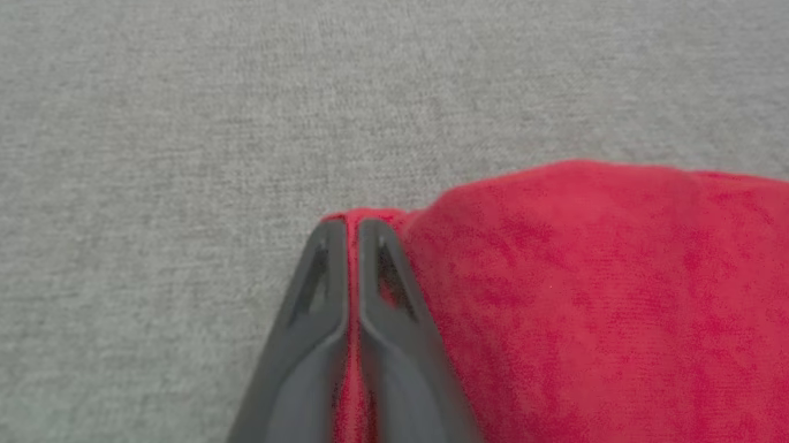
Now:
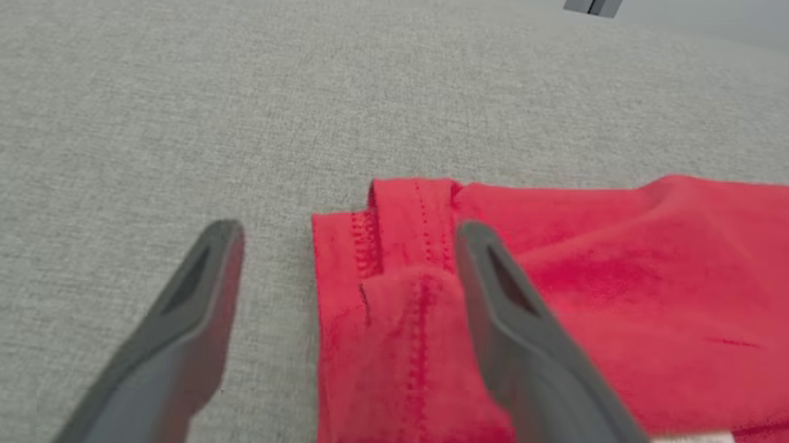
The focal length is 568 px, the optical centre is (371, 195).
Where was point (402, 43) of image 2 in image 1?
[303, 126]
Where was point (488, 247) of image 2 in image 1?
moved
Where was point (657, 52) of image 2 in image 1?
out of view
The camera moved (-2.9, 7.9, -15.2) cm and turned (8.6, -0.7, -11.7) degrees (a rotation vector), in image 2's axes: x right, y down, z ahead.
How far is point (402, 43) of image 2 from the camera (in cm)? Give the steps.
In image 1: (303, 126)
Lens distortion: small
Without the rotation = (303, 126) rotated by (-8.6, 0.7, 11.7) degrees = (317, 200)
Disparity in y = 200 - 43 = 157 px
Pixels from centre = 200 - 195 = 5 px
Depth = (focal length * move down - pixels from centre * move ahead) / disparity = (568 * 7.9 - 5 * (-15.2)) / 157 = (4487.2 - (-76)) / 157 = 4563.2 / 157 = 29.1 cm
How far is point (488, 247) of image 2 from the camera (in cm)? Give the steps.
In image 1: it moved, so can't triangulate
Depth ~ 9.6 cm
